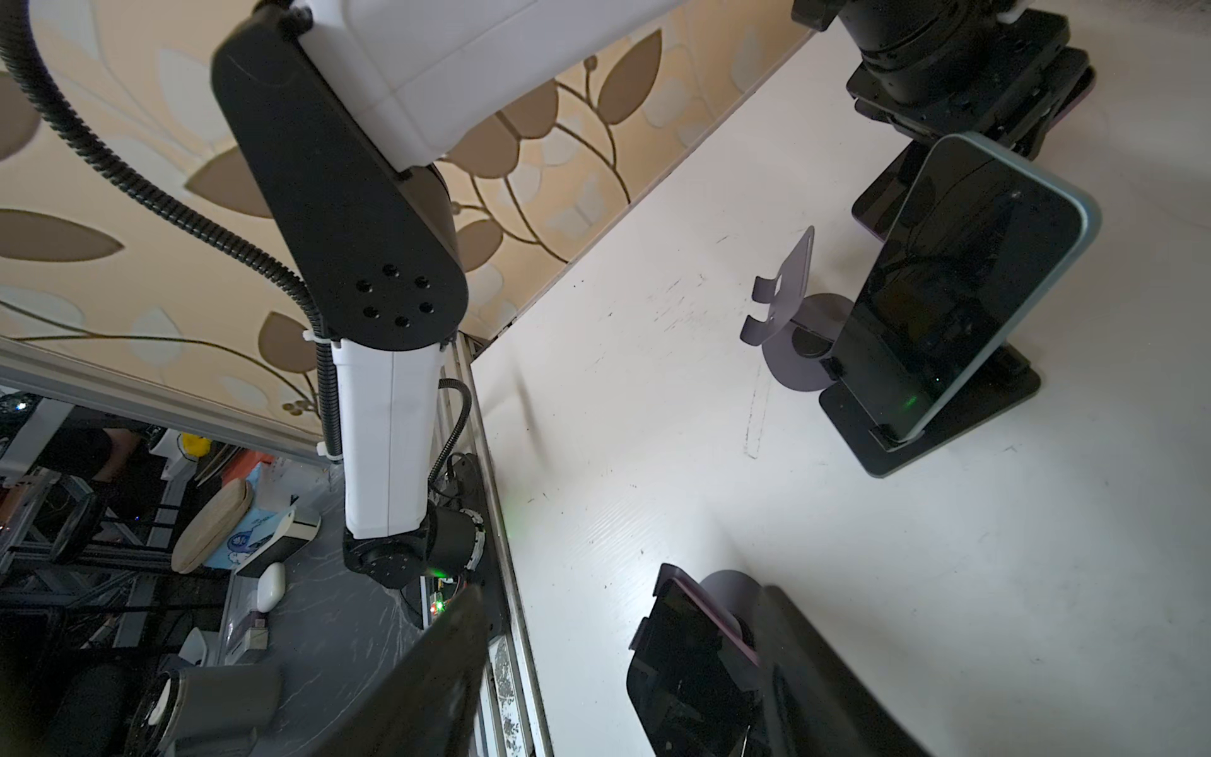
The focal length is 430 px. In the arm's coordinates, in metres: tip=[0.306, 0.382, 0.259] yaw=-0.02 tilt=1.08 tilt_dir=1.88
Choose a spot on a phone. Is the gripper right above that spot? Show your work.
Phone: at (994, 224)
Where the gripper would land: (812, 628)
Gap right in the picture ≈ 0.123 m
Gap up in the picture ≈ 0.133 m
Picture right, in the arm's axes = (cos(yaw), sin(yaw)) = (cos(-0.02), sin(-0.02)) = (1.000, -0.020)
Picture up, in the arm's axes = (-sin(yaw), cos(yaw)) = (0.020, 1.000)
Move = gap right · picture right + gap up · picture up = 0.123 · (1.000, -0.020) + 0.133 · (0.020, 1.000) = (0.126, 0.131) m
New position = tip + move = (0.306, 0.382) + (0.126, 0.131) = (0.432, 0.513) m
Length of the move = √(0.126² + 0.131²) = 0.182 m
Lined up (within 0.02 m)? 0.182 ≥ 0.02, so no
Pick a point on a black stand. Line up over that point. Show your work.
Black stand: at (1003, 385)
Where the gripper would land: (812, 628)
Gap right in the picture ≈ 0.142 m
Gap up in the picture ≈ 0.127 m
Picture right, in the arm's axes = (cos(yaw), sin(yaw)) = (cos(-0.02), sin(-0.02)) = (1.000, -0.020)
Picture up, in the arm's axes = (-sin(yaw), cos(yaw)) = (0.020, 1.000)
Move = gap right · picture right + gap up · picture up = 0.142 · (1.000, -0.020) + 0.127 · (0.020, 1.000) = (0.145, 0.124) m
New position = tip + move = (0.306, 0.382) + (0.145, 0.124) = (0.451, 0.506) m
Length of the move = √(0.145² + 0.124²) = 0.191 m
Lined up already (within 0.02 m)? 0.191 ≥ 0.02, so no
